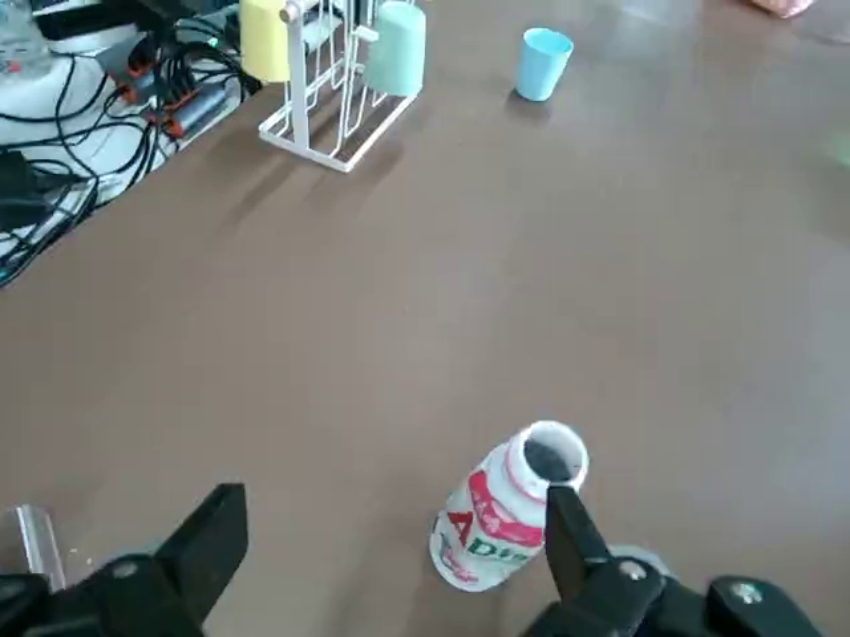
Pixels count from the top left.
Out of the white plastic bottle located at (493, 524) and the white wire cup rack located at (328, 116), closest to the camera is the white plastic bottle.
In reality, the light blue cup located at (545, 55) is 6.8 cm wide.
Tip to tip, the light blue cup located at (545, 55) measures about 10.6 cm.
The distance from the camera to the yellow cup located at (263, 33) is 56.4 cm.
